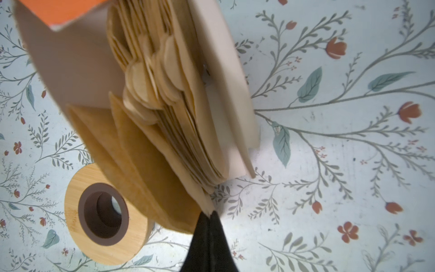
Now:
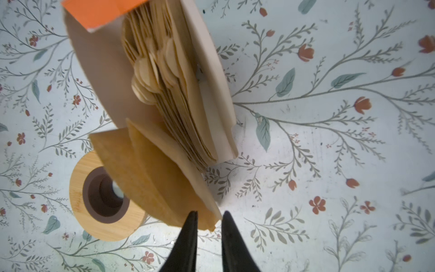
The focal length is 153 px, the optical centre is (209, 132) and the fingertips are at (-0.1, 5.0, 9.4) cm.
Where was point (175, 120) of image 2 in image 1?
[181, 143]
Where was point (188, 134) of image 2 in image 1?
[196, 158]
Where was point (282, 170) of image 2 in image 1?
[304, 189]
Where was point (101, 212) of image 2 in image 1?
[98, 232]
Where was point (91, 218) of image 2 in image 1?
[87, 238]
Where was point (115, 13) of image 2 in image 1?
[89, 3]
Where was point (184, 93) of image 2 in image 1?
[190, 110]
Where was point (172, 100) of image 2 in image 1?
[175, 119]
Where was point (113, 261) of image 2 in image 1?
out of view
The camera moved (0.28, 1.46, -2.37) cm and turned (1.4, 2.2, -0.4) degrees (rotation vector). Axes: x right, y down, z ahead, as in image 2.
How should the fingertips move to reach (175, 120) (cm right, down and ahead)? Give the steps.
Same point in image 1: (181, 143)
Lens distortion: small
Without the rotation = (181, 143) rotated by (-1.4, -2.2, 0.4) degrees = (175, 147)
Parallax in y = 147 - 120 = 27 px
Pixels from centre = 147 - 132 = 15 px
Depth = (focal length × move down - pixels from centre × move ahead) / parallax = (153 × 1.46 - 15 × (-2.37)) / 27 = (223.38 - (-35.55)) / 27 = 258.93 / 27 = 9.6 cm
Right of the camera = (x - centre x) × depth / focal length = (175 - 209) × 9.6 / 153 = -2.1 cm
Down from the camera = (y - centre y) × depth / focal length = (120 - 132) × 9.6 / 153 = -0.8 cm
From the fingertips = (right, down, depth) - fingertips = (-2.1, -0.8, 9.6) - (-0.1, 5.0, 9.4) = (-2.0, -5.8, 0.2) cm
Between the fingers? no
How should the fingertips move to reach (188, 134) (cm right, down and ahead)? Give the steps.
Same point in image 1: (196, 158)
Lens distortion: small
Without the rotation = (196, 158) rotated by (-1.4, -2.2, 0.4) degrees = (190, 162)
Parallax in y = 162 - 134 = 28 px
Pixels from centre = 162 - 132 = 30 px
Depth = (focal length × move down - pixels from centre × move ahead) / parallax = (153 × 1.46 - 30 × (-2.37)) / 28 = (223.38 - (-71.1)) / 28 = 294.48 / 28 = 10.5 cm
Right of the camera = (x - centre x) × depth / focal length = (188 - 209) × 10.5 / 153 = -1.4 cm
Down from the camera = (y - centre y) × depth / focal length = (134 - 132) × 10.5 / 153 = 0.1 cm
From the fingertips = (right, down, depth) - fingertips = (-1.4, 0.1, 10.5) - (-0.1, 5.0, 9.4) = (-1.3, -4.9, 1.1) cm
Between the fingers? no
